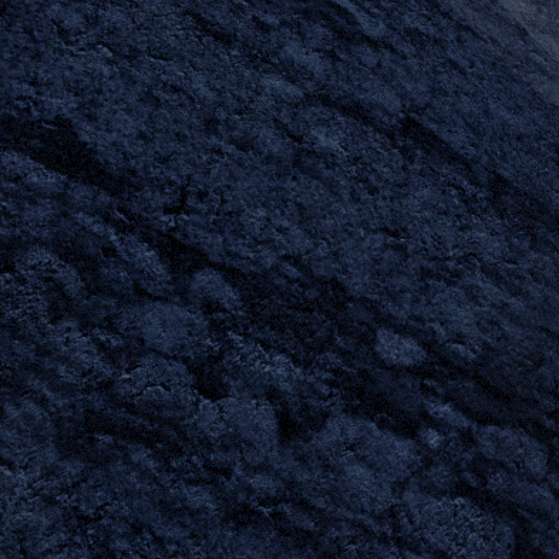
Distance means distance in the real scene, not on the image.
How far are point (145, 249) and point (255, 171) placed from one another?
0.54 metres

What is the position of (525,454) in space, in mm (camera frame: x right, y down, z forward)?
(990, 694, 1911)

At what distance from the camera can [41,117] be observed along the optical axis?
1.60 m

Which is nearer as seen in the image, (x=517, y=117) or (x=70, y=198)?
(x=70, y=198)

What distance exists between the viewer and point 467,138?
2.19m

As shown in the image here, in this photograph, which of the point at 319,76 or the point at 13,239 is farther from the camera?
the point at 319,76

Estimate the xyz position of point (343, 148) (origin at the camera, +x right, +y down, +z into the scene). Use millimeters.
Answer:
(281, -582, 1960)

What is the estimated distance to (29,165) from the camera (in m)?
1.56

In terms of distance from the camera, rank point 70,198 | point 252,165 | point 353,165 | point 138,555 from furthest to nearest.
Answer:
1. point 353,165
2. point 252,165
3. point 70,198
4. point 138,555

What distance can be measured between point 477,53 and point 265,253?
1.68 meters

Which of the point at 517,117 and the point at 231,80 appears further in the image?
the point at 517,117

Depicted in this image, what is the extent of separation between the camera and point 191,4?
1884mm

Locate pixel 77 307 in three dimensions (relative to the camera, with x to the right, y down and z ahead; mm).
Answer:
(-669, 88, 1518)

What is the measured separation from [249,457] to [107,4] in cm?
183

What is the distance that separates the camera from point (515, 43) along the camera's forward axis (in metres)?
2.45

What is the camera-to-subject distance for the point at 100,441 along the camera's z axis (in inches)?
57.7

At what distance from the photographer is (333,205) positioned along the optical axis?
6.19ft

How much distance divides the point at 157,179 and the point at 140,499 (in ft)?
3.52

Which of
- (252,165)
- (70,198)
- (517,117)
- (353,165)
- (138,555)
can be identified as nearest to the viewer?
(138,555)

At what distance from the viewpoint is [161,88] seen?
176 cm

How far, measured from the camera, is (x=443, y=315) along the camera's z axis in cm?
193

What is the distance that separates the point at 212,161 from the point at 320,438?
3.65 ft

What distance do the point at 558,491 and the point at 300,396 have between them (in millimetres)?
1152
